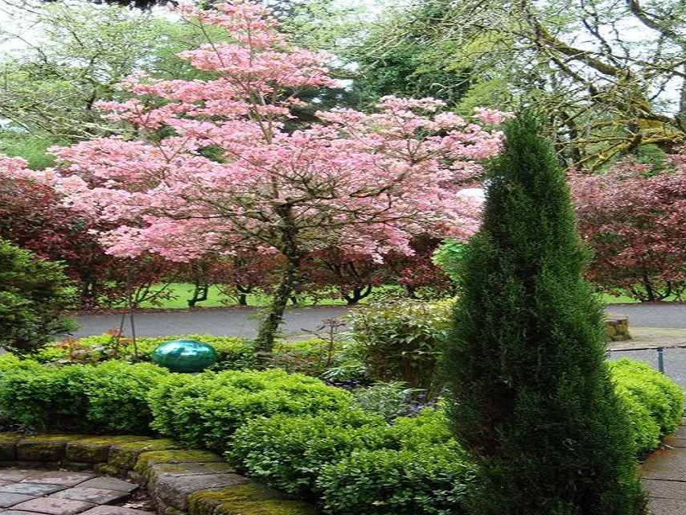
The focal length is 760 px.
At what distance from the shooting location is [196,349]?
18.8ft

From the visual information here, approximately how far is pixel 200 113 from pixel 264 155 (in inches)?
57.4

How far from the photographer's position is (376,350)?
554 cm

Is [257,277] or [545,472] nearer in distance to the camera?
[545,472]

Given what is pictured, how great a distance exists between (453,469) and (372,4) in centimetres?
2278

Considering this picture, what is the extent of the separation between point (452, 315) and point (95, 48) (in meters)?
15.4

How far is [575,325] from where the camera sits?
241 centimetres

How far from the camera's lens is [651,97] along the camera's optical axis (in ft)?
49.1

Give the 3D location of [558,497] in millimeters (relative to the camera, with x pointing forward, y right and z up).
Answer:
(2353, 668, -744)

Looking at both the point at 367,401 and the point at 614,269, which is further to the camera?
the point at 614,269

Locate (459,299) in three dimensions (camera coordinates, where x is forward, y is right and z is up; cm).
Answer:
(263, 40, -15)

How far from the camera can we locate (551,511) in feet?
7.68

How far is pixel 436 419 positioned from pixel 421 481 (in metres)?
0.86

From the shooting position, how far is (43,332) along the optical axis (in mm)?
4989

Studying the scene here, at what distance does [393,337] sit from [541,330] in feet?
10.0

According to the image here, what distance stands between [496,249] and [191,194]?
3915mm

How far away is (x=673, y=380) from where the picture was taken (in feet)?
24.5

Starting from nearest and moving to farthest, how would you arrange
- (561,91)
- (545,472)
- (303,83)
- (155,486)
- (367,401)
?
(545,472)
(155,486)
(367,401)
(303,83)
(561,91)

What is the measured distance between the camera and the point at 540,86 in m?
14.9

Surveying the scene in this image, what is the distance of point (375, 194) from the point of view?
6.10 metres

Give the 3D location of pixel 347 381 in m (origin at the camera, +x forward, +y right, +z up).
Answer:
(5.68, 0.04, -0.92)

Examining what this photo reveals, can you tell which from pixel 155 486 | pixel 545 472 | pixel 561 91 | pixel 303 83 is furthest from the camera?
pixel 561 91
